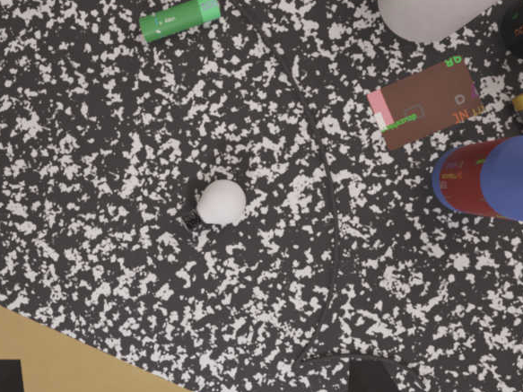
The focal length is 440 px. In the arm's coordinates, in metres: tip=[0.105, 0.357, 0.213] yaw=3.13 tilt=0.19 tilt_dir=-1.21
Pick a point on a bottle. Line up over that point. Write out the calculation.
Bottle: at (512, 178)
Spot straight below the gripper: (227, 243)
Gap right in the picture ≈ 0.186 m
Gap up in the picture ≈ 0.057 m
Picture right, in the arm's axes = (cos(yaw), sin(yaw)) = (cos(3.13), sin(3.13)) = (-1.000, 0.012)
Picture up, in the arm's axes = (-sin(yaw), cos(yaw)) = (-0.012, -1.000)
Move = gap right · picture right + gap up · picture up = 0.186 · (-1.000, 0.012) + 0.057 · (-0.012, -1.000) = (-0.187, -0.055) m
New position = tip + move = (0.105, 0.357) + (-0.187, -0.055) = (-0.082, 0.302) m
Distance to move = √((-0.187)² + (-0.055)²) = 0.195 m
Lined up before moving (within 0.02 m)? 0.195 ≥ 0.02, so no
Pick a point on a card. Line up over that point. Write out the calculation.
Card: at (425, 102)
Spot straight below the gripper: (227, 243)
Gap right in the picture ≈ 0.173 m
Gap up in the picture ≈ 0.124 m
Picture right, in the arm's axes = (cos(yaw), sin(yaw)) = (cos(3.13), sin(3.13)) = (-1.000, 0.012)
Picture up, in the arm's axes = (-sin(yaw), cos(yaw)) = (-0.012, -1.000)
Move = gap right · picture right + gap up · picture up = 0.173 · (-1.000, 0.012) + 0.124 · (-0.012, -1.000) = (-0.174, -0.122) m
New position = tip + move = (0.105, 0.357) + (-0.174, -0.122) = (-0.069, 0.235) m
Distance to move = √((-0.174)² + (-0.122)²) = 0.213 m
Lined up before moving (within 0.02 m)? 0.213 ≥ 0.02, so no
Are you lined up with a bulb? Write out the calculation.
Bulb: at (217, 205)
Spot straight below the gripper: (227, 243)
Gap right in the picture ≈ -0.006 m
Gap up in the picture ≈ 0.037 m
Picture right, in the arm's axes = (cos(yaw), sin(yaw)) = (cos(3.13), sin(3.13)) = (-1.000, 0.012)
Picture up, in the arm's axes = (-sin(yaw), cos(yaw)) = (-0.012, -1.000)
Move = gap right · picture right + gap up · picture up = -0.006 · (-1.000, 0.012) + 0.037 · (-0.012, -1.000) = (0.006, -0.037) m
New position = tip + move = (0.105, 0.357) + (0.006, -0.037) = (0.111, 0.320) m
Distance to move = √(0.006² + (-0.037)²) = 0.037 m
Lined up (within 0.02 m)? 0.037 ≥ 0.02, so no
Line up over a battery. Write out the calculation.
Battery: at (180, 17)
Spot straight below the gripper: (227, 243)
Gap right in the picture ≈ -0.038 m
Gap up in the picture ≈ 0.199 m
Picture right, in the arm's axes = (cos(yaw), sin(yaw)) = (cos(3.13), sin(3.13)) = (-1.000, 0.012)
Picture up, in the arm's axes = (-sin(yaw), cos(yaw)) = (-0.012, -1.000)
Move = gap right · picture right + gap up · picture up = -0.038 · (-1.000, 0.012) + 0.199 · (-0.012, -1.000) = (0.036, -0.199) m
New position = tip + move = (0.105, 0.357) + (0.036, -0.199) = (0.141, 0.158) m
Distance to move = √(0.036² + (-0.199)²) = 0.202 m
Lined up before moving (within 0.02 m)? 0.202 ≥ 0.02, so no
